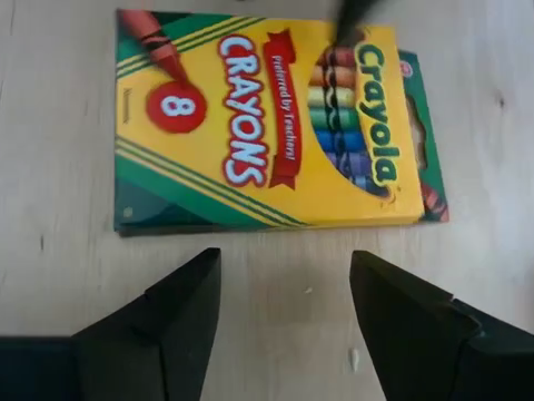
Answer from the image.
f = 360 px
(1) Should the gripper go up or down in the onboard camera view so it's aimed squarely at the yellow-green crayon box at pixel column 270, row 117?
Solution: up
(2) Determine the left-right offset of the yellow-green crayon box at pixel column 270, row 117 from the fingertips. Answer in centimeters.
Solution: 0.4 to the left
